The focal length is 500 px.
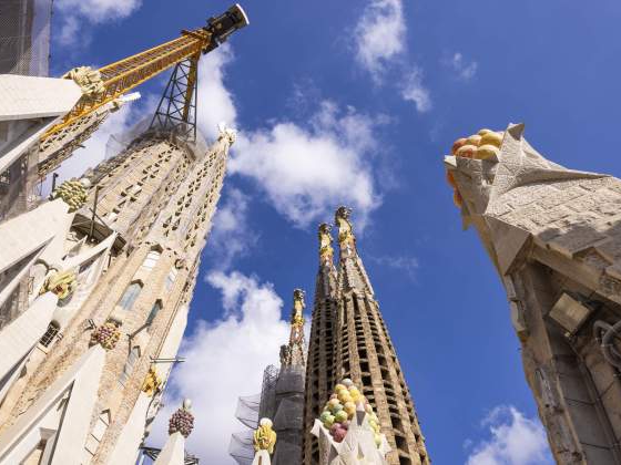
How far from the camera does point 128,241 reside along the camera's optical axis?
57.3 ft

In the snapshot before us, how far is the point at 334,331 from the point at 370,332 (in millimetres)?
4252

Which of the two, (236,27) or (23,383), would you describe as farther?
(236,27)

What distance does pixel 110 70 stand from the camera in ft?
55.5

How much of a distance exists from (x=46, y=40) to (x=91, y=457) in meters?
8.14

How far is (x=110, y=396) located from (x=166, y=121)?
1908 cm

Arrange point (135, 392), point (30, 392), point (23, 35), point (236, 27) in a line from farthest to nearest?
point (236, 27), point (135, 392), point (30, 392), point (23, 35)

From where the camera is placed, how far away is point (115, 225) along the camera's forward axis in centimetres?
1778

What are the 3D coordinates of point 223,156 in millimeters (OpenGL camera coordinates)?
(-4205, 3676, -24434)

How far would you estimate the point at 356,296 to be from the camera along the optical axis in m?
31.3

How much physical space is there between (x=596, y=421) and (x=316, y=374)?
2568 cm

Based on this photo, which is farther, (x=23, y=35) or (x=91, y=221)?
(x=91, y=221)

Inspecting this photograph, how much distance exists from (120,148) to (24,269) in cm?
2021

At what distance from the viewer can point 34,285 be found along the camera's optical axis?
1077 cm

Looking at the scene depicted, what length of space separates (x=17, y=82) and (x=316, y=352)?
83.5ft

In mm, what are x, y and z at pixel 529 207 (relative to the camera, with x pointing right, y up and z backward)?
(2034, 232, -4611)

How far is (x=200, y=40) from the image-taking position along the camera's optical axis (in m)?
27.7

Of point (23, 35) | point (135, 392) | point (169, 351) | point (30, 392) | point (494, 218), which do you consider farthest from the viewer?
point (169, 351)

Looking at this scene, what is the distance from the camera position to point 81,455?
9.48m

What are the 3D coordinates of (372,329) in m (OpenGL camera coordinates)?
(3.50, -5.50, -28.40)

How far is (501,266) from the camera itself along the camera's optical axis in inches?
185

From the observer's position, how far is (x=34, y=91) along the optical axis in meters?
7.77

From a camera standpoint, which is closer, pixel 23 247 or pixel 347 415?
pixel 23 247
